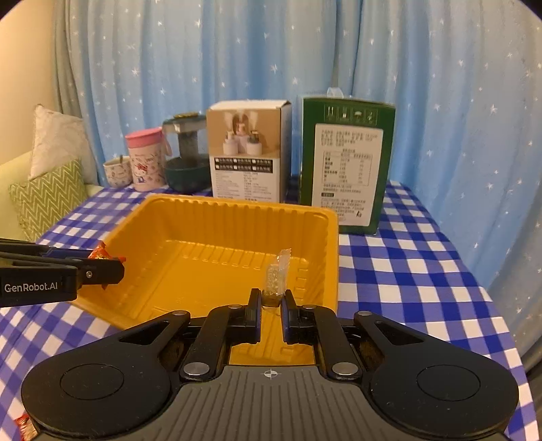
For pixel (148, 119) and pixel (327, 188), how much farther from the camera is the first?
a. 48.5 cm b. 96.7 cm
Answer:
a.
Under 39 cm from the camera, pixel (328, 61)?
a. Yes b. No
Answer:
b.
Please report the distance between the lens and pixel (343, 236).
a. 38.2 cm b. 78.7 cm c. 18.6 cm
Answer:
a.
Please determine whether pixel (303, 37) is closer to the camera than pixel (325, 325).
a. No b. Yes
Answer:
a.
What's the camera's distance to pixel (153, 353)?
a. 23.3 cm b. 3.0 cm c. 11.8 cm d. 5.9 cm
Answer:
d.
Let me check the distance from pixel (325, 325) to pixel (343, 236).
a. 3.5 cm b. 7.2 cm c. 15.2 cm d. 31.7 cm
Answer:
d.
